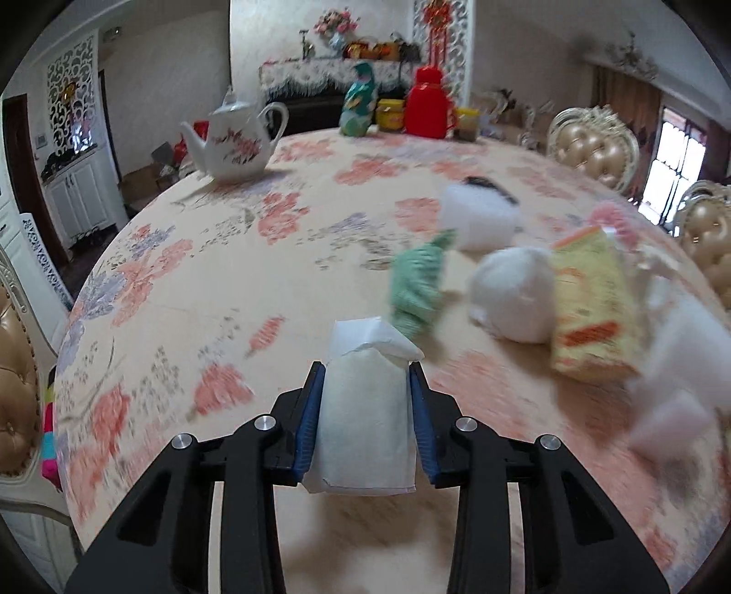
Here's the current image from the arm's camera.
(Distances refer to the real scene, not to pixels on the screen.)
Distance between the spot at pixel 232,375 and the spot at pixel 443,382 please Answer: 13.3 centimeters.
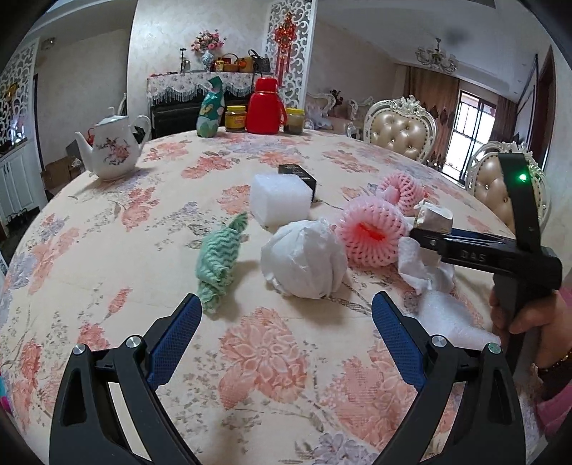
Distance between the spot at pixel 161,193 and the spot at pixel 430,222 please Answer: 40.1 centimeters.
